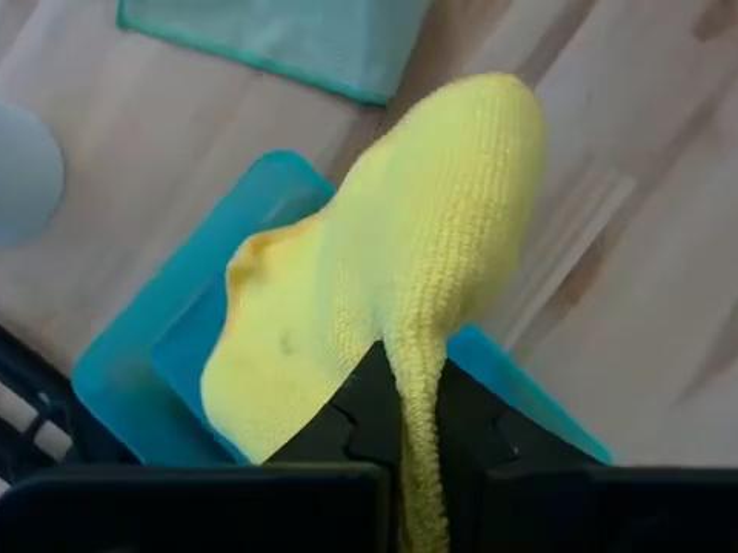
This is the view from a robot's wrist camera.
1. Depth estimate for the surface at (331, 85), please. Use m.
0.321
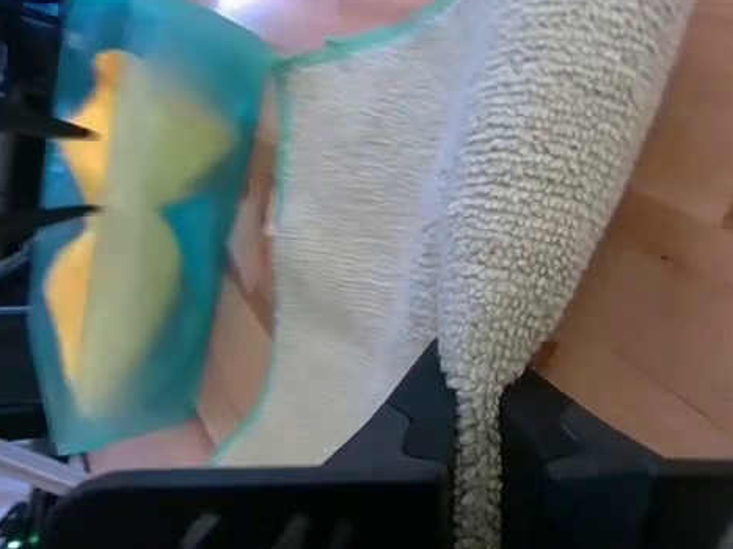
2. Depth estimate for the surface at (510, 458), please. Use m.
0.070
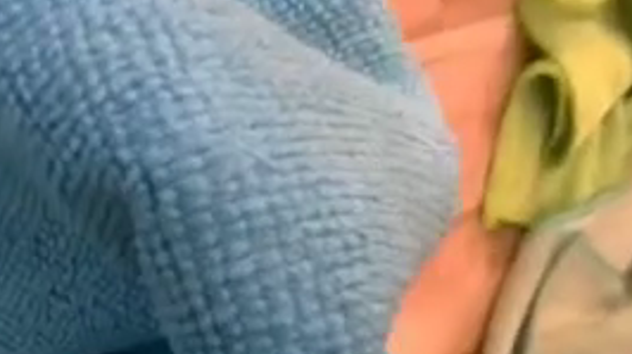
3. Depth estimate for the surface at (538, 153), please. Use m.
0.428
